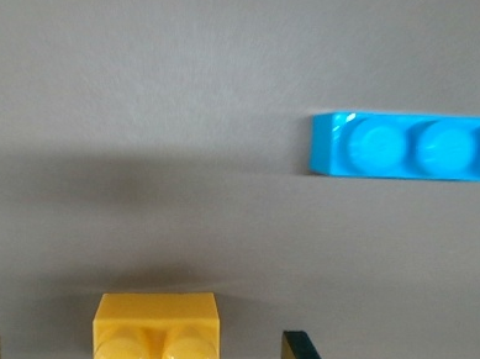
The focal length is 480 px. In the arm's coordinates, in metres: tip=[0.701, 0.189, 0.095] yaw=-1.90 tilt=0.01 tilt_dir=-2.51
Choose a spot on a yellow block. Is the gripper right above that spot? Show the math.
Yellow block: at (156, 339)
Spot straight below the gripper: (153, 255)
Offset right in the image ~ 0.002 m
Offset up in the image ~ -0.031 m
Image right, in the arm's axes = (cos(yaw), sin(yaw)) = (cos(-1.90), sin(-1.90)) = (-0.323, -0.946)
Image up, in the arm's axes = (-sin(yaw), cos(yaw)) = (0.946, -0.323)
Move = offset right * image right + offset up * image up = 0.002 * (-0.323, -0.946) + (-0.031) * (0.946, -0.323) = (-0.030, 0.008) m
Target = tip + move = (0.701, 0.189) + (-0.030, 0.008) = (0.671, 0.197) m
Distance to move = sqrt((-0.030)**2 + 0.008**2) = 0.031 m
Lined up (within 0.02 m)? 0.031 >= 0.02, so no
